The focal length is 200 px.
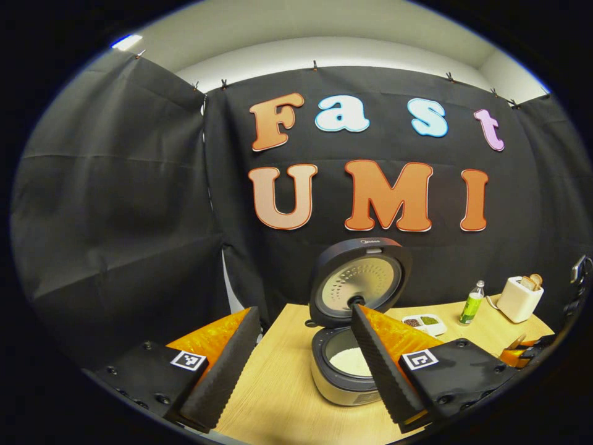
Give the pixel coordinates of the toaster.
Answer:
(518, 298)

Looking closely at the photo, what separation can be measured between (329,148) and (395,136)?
0.299 metres

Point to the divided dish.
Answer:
(424, 322)

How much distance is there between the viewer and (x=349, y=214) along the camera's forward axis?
790mm

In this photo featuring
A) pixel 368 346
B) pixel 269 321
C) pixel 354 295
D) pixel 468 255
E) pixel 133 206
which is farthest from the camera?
pixel 269 321

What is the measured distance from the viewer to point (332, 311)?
377 mm

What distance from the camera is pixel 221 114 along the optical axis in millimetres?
926

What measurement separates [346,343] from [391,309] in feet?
1.433

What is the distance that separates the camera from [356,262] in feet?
1.092

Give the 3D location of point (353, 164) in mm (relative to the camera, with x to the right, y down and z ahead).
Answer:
(230, -270, 756)

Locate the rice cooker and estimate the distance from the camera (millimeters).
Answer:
[348, 364], 357 millimeters

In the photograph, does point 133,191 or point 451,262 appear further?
point 451,262

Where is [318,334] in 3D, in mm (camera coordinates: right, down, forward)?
(51, 307, 403)

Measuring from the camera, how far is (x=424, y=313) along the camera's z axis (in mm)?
623

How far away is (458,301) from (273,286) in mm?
987

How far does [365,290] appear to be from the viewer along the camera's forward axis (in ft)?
1.246

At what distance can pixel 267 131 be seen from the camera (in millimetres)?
857

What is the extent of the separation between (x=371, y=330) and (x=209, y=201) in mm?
1044

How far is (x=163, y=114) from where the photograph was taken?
2.068 ft

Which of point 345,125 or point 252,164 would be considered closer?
point 345,125
